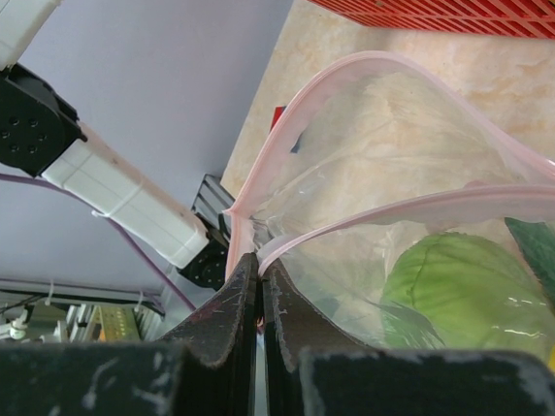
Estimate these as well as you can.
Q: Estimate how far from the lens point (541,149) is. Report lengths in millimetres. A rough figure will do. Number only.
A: 357
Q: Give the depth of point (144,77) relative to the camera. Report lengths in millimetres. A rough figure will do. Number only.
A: 713
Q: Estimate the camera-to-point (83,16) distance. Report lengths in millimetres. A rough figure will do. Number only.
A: 632
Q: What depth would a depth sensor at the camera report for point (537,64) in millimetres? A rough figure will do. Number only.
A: 372
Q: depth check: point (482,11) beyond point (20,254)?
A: No
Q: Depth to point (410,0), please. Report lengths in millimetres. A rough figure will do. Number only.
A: 365
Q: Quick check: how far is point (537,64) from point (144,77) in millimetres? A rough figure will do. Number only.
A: 582
